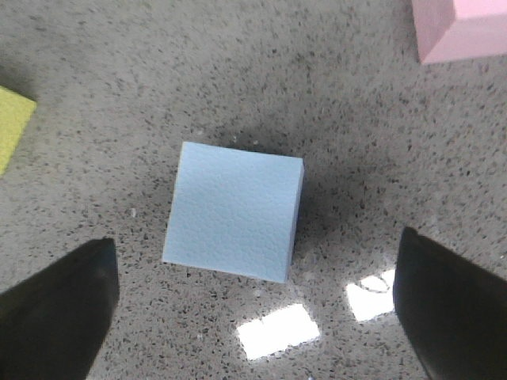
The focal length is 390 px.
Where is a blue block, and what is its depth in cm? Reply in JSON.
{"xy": [233, 218], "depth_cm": 18.4}
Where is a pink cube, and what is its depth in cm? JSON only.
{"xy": [456, 29], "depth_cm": 19.2}
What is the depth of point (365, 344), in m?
0.226
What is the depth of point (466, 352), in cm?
7.3
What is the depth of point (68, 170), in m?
0.263
